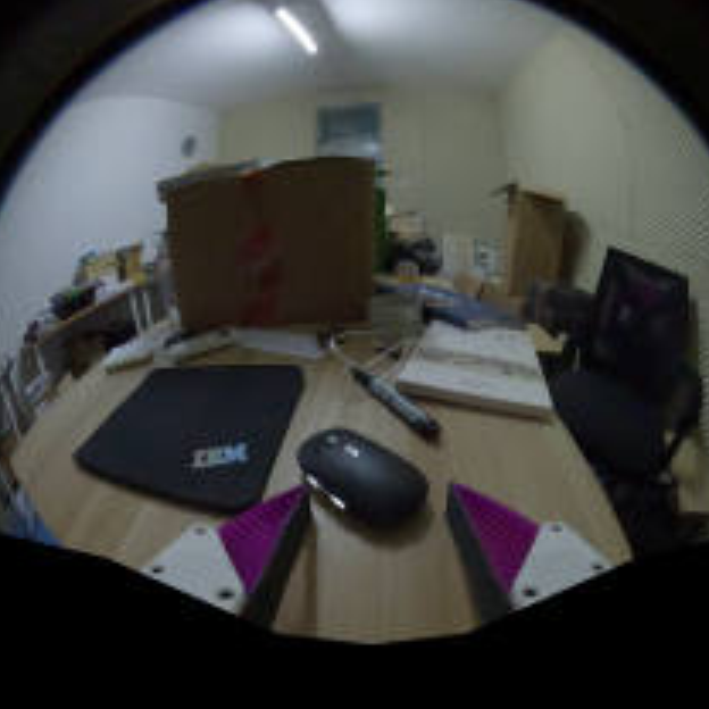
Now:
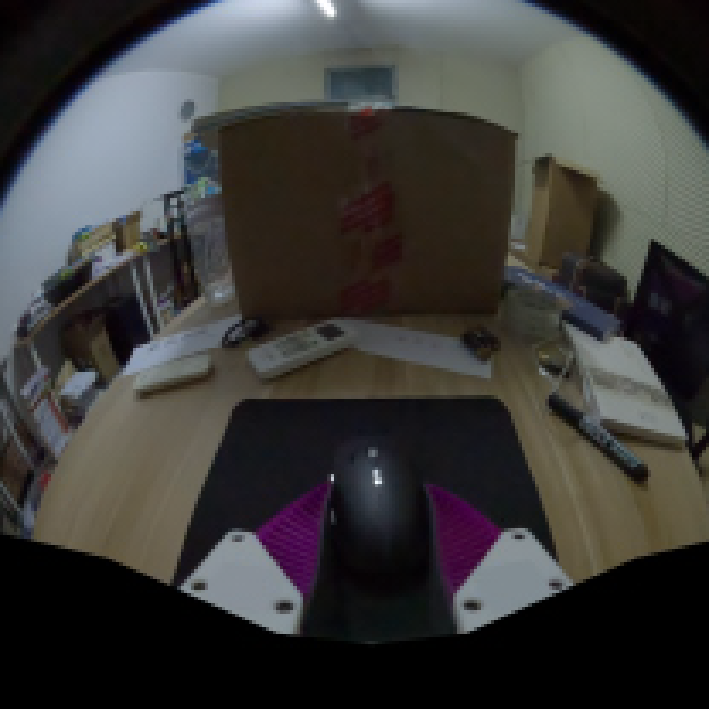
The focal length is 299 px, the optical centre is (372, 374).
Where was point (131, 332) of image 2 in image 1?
hidden
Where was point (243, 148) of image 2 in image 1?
[180, 207]
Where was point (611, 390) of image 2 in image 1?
[436, 362]
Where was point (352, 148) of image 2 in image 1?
[243, 201]
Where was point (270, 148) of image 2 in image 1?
[195, 207]
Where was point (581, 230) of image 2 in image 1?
[549, 255]
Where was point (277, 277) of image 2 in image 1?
[201, 298]
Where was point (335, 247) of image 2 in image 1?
[235, 274]
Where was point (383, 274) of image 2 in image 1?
[269, 292]
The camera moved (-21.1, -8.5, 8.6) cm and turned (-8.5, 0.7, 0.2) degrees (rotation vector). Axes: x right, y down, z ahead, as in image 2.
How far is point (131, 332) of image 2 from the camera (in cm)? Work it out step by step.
In image 1: hidden, so can't triangulate
Depth ~ 154.7 cm
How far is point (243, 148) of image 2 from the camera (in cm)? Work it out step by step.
In image 1: (180, 207)
Lens distortion: too large to triangulate
Depth ~ 27.0 cm
